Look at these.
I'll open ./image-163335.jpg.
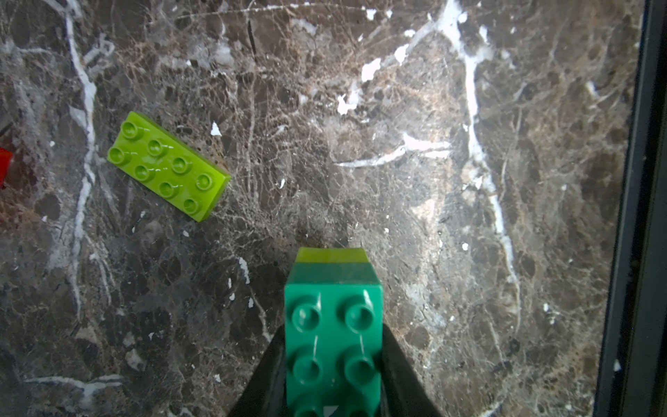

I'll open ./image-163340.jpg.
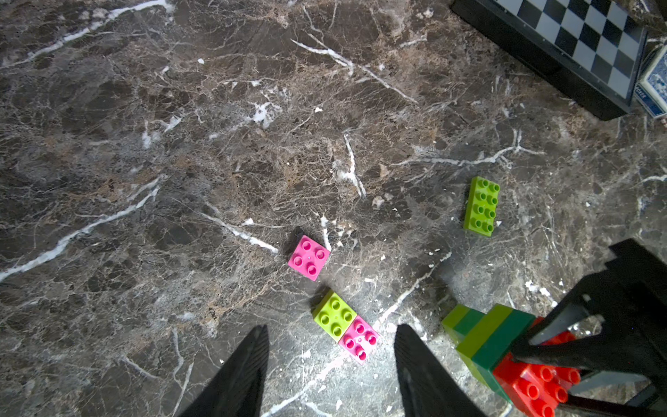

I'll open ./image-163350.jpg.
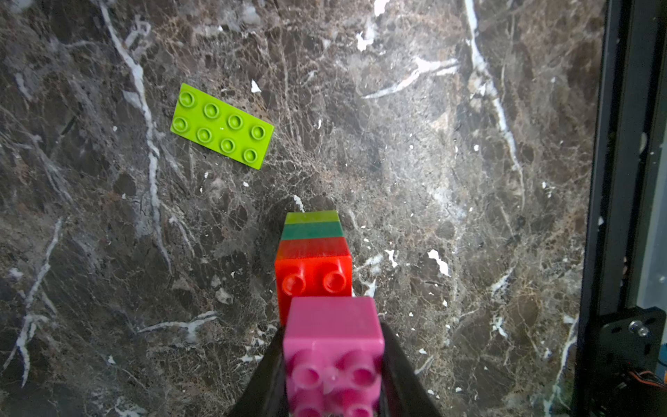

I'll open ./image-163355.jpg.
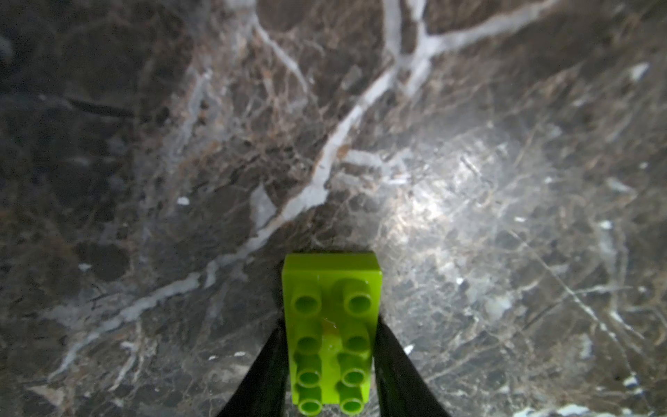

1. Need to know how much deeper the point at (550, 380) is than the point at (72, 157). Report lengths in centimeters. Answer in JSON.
{"value_cm": 4.1}
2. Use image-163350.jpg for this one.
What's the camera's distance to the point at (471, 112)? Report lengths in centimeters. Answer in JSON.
{"value_cm": 17.9}
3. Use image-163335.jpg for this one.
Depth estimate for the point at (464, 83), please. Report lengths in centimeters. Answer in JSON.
{"value_cm": 14.1}
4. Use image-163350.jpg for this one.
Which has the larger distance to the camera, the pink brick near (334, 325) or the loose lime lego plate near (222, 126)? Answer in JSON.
{"value": "loose lime lego plate"}
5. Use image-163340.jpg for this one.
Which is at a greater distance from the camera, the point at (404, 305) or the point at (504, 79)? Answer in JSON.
{"value": "point at (504, 79)"}
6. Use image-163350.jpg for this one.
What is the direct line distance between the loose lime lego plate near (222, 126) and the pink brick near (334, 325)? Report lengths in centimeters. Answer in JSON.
{"value_cm": 14.2}
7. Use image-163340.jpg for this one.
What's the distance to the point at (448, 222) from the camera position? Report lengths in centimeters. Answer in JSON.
{"value_cm": 28.5}
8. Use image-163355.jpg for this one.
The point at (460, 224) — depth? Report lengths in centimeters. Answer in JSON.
{"value_cm": 7.8}
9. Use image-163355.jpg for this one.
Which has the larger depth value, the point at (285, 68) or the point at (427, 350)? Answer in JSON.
{"value": "point at (427, 350)"}
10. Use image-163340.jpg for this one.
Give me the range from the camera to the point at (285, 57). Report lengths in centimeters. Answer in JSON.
{"value_cm": 27.4}
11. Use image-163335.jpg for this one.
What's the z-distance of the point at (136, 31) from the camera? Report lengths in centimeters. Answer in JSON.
{"value_cm": 13.7}
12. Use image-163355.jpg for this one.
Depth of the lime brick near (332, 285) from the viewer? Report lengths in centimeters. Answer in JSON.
{"value_cm": 7.5}
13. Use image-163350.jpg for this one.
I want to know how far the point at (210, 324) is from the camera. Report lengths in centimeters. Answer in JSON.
{"value_cm": 21.1}
